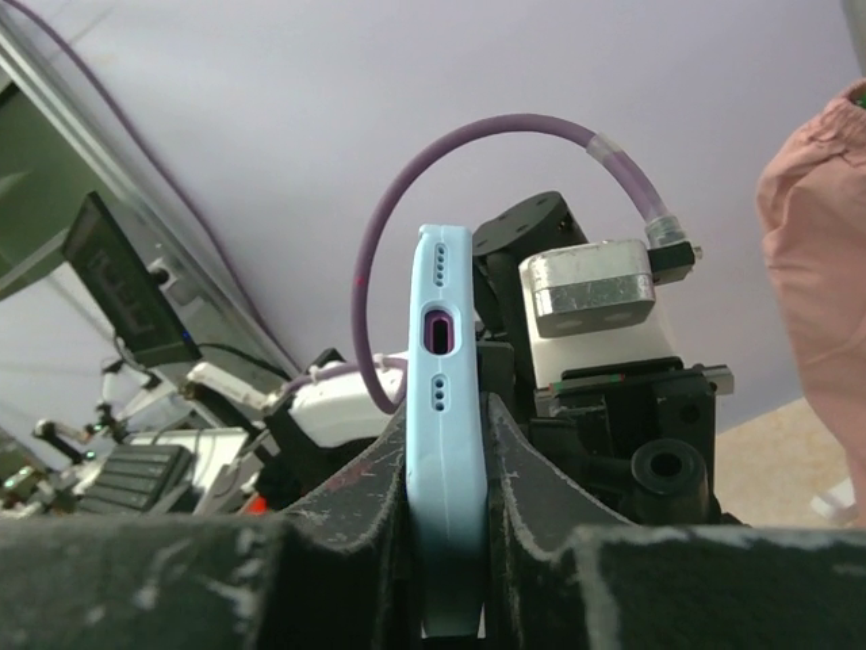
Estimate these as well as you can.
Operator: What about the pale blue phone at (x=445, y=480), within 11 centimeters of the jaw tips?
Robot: Yep
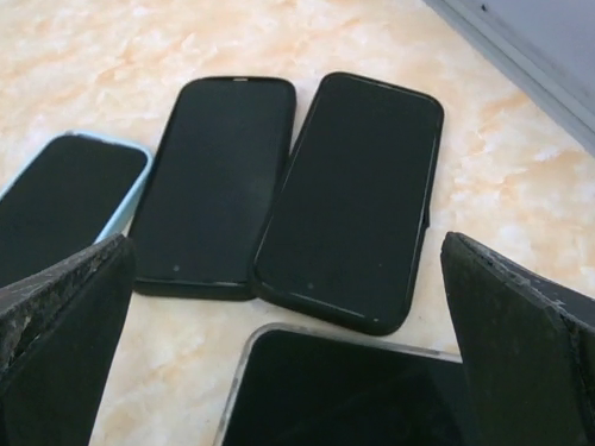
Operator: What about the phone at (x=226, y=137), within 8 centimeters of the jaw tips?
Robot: Nope
